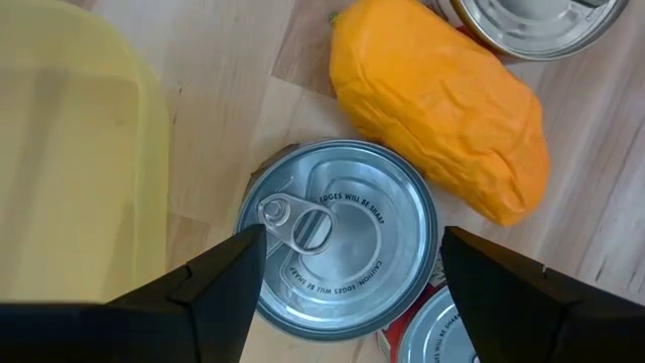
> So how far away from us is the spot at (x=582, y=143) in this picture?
18.6cm
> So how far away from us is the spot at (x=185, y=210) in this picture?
15.0cm
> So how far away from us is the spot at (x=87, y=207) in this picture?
14.1cm
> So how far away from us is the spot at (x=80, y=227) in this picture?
14.2cm
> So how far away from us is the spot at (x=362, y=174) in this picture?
13.3cm
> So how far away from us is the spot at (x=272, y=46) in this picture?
14.6cm
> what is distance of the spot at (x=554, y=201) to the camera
18.9cm
